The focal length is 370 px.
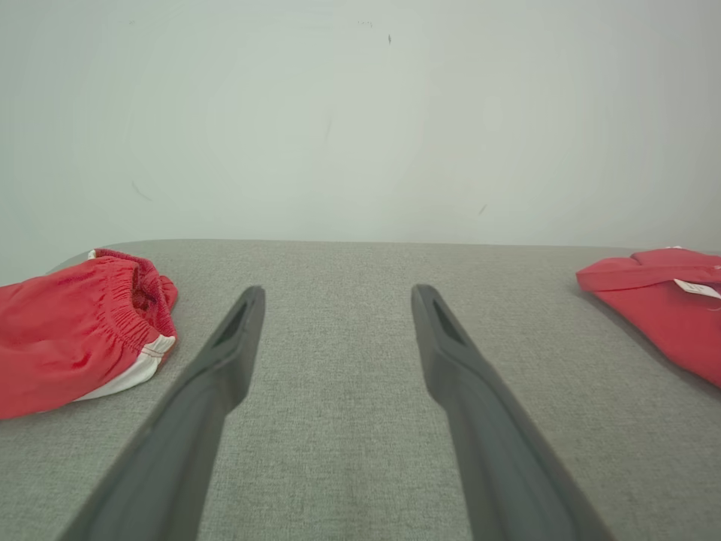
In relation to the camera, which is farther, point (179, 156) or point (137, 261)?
point (179, 156)

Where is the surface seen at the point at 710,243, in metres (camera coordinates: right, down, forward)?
(0.676, -0.051, 0.724)

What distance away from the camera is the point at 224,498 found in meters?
0.181

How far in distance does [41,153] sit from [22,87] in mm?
100

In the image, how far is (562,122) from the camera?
61.1 centimetres

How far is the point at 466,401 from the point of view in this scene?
0.075m

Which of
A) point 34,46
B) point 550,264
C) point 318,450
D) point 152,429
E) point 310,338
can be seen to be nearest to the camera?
point 152,429

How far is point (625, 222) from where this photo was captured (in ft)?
2.277

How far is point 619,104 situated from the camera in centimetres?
60.5

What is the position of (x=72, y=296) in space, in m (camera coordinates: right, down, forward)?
(-0.224, 0.020, 0.263)

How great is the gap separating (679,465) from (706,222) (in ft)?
2.301

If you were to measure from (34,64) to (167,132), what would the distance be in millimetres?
215

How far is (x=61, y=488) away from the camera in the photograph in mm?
176

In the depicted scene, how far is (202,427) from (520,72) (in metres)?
0.662

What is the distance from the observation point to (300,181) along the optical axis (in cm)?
61.3

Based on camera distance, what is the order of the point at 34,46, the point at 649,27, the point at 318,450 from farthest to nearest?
1. the point at 649,27
2. the point at 34,46
3. the point at 318,450

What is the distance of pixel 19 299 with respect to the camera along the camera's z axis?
0.856ft

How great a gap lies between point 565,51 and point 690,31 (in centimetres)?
19.7

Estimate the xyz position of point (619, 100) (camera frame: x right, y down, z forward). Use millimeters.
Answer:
(412, -271, 602)

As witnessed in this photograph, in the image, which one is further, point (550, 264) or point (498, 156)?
point (498, 156)

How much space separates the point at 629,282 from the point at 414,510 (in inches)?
11.28

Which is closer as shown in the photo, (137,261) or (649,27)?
(137,261)

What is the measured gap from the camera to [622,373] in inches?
10.94
